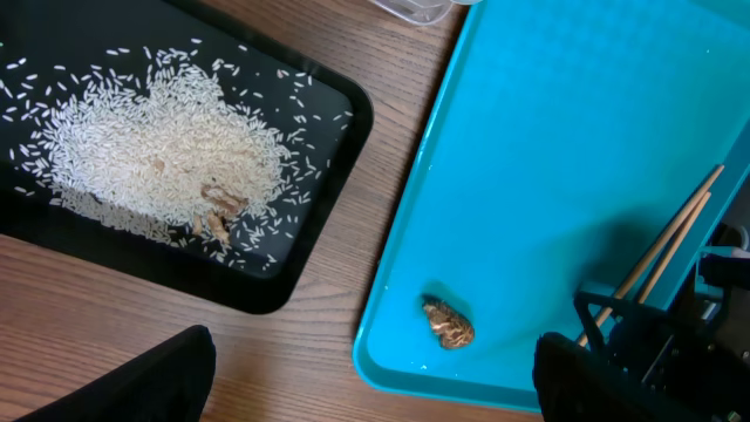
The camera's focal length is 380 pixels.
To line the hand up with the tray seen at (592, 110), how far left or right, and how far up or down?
181 millimeters right; 9 millimeters up
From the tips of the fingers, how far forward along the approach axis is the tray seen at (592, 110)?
roughly 251 millimeters
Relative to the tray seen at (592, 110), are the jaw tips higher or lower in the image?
lower
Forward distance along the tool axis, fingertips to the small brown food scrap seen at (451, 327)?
roughly 182 millimeters
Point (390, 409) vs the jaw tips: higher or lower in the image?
lower
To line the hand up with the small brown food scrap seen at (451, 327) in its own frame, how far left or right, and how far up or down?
66 millimeters right; 164 millimeters down
